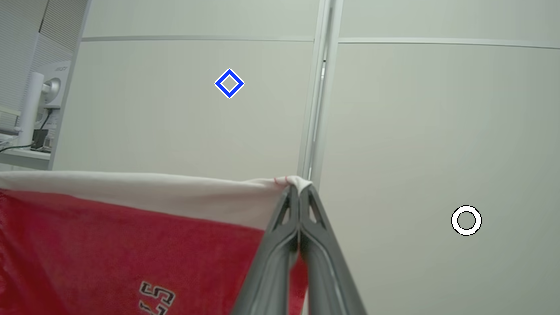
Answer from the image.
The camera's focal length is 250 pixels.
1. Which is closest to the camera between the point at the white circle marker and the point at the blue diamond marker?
The point at the white circle marker.
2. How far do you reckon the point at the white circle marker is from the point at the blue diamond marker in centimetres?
About 74.2 cm.
